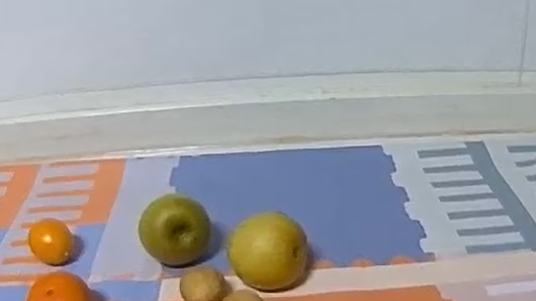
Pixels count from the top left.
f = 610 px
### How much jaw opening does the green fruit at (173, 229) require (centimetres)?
Approximately 5.0 centimetres

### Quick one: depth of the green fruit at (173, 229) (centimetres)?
Approximately 39.6 centimetres

